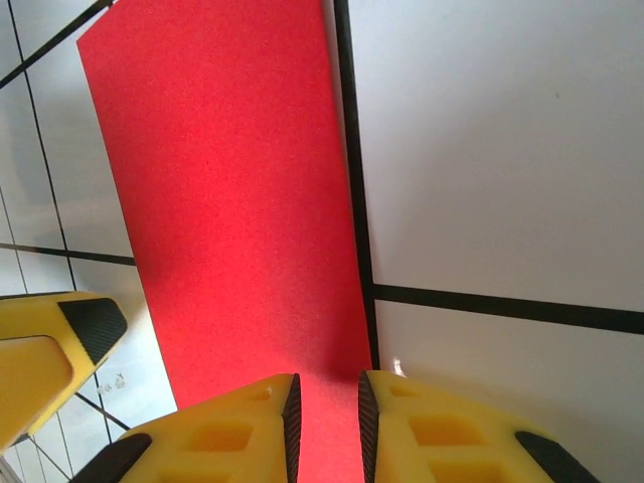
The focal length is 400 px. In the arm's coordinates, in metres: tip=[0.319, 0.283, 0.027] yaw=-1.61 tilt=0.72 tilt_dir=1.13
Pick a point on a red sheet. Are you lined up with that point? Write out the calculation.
Red sheet: at (211, 91)
Where the gripper would land if it went straight down: (357, 372)
Error right in the picture: about -0.044 m
Error up in the picture: about 0.073 m
Picture right, in the arm's axes = (cos(yaw), sin(yaw)) = (cos(-1.61), sin(-1.61)) = (-0.039, -0.999)
Picture up, in the arm's axes = (-sin(yaw), cos(yaw)) = (0.999, -0.039)
Move = error right * picture right + error up * picture up = -0.044 * (-0.039, -0.999) + 0.073 * (0.999, -0.039) = (0.075, 0.041) m
Target = tip + move = (0.319, 0.283) + (0.075, 0.041) = (0.394, 0.324) m
Length of the move = sqrt(0.075^2 + 0.041^2) = 0.085 m
Lined up (within 0.02 m)? 0.085 >= 0.02, so no
